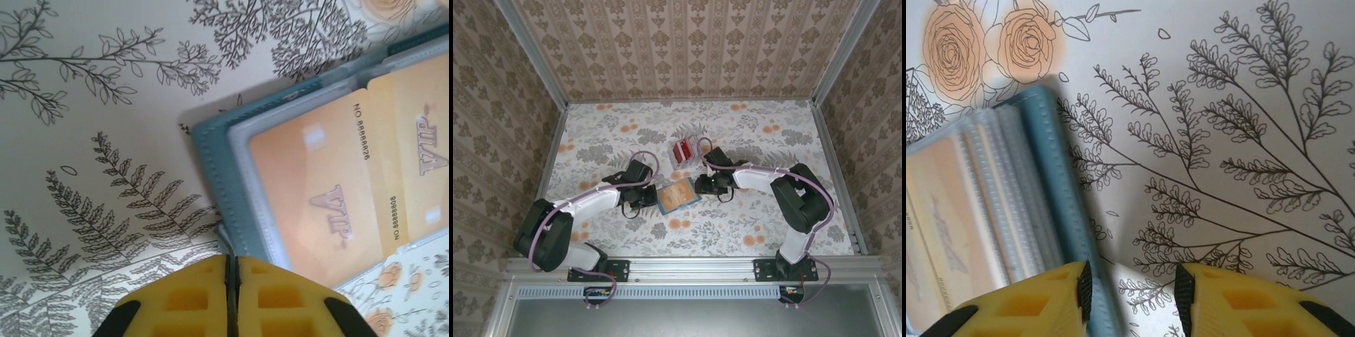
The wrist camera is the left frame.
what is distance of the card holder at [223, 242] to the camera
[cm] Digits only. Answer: 11.7
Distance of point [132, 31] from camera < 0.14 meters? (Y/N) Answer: Y.
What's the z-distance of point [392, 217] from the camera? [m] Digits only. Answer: 0.130
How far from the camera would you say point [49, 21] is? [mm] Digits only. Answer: 80
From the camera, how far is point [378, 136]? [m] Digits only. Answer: 0.116
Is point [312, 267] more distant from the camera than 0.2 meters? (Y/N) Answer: N.
